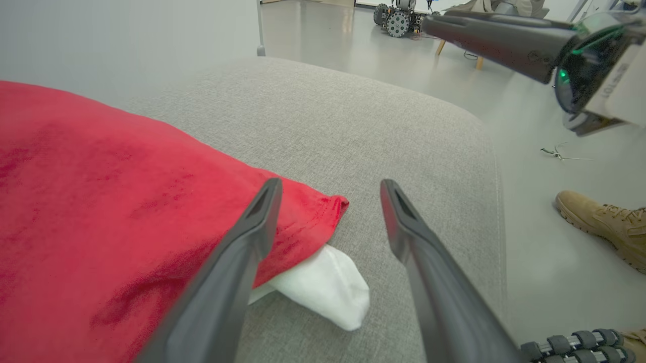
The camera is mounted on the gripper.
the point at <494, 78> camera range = 160.9 centimeters.
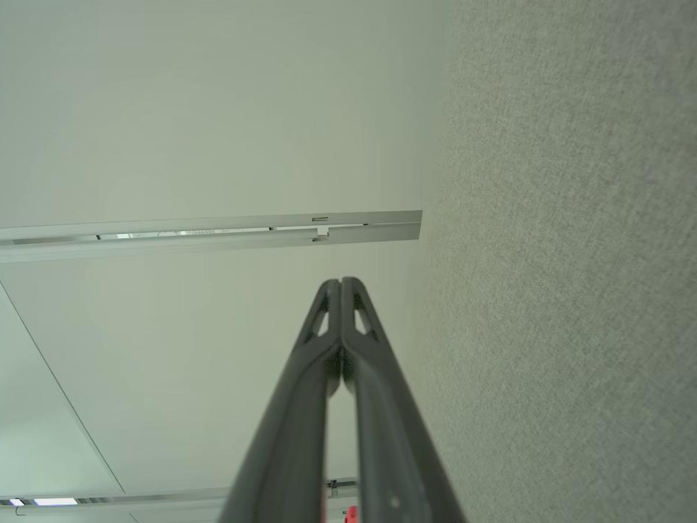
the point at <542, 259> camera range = 20.1 centimeters.
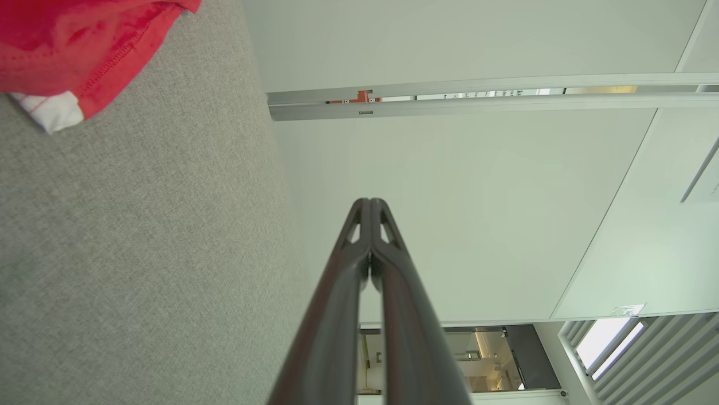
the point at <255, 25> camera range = 59.7 centimeters.
